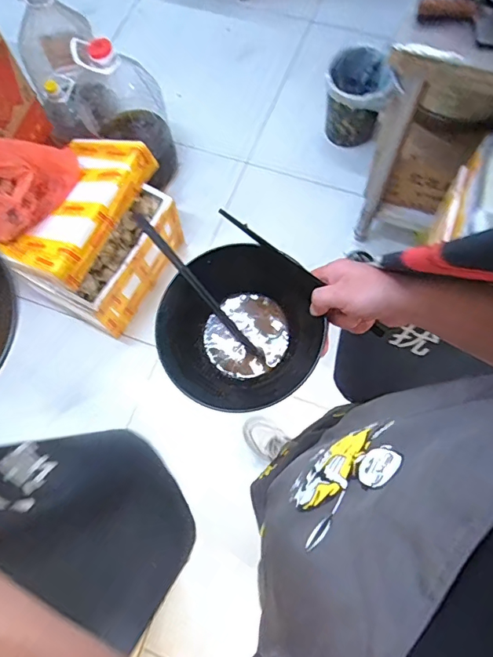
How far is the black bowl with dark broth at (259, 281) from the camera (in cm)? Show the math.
Edge pixels: (154, 327), (328, 327)
Actual span ≈ 19.9 cm
Span in the image = 328 - 154 = 174 px
Focal length ≈ 450 px
Distance = focal length * actual span / span in the image = 450 * 19.9 / 174 = 51.5 cm
